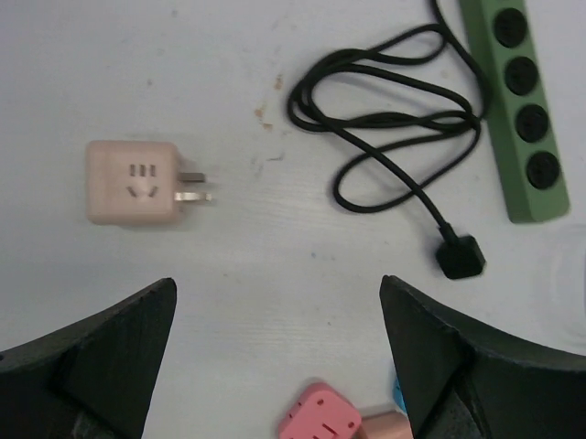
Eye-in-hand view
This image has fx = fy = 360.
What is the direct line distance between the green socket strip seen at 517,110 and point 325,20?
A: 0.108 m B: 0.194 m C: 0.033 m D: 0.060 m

B

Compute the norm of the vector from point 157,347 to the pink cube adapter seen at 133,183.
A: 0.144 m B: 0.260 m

A

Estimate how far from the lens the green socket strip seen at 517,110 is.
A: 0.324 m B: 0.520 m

A

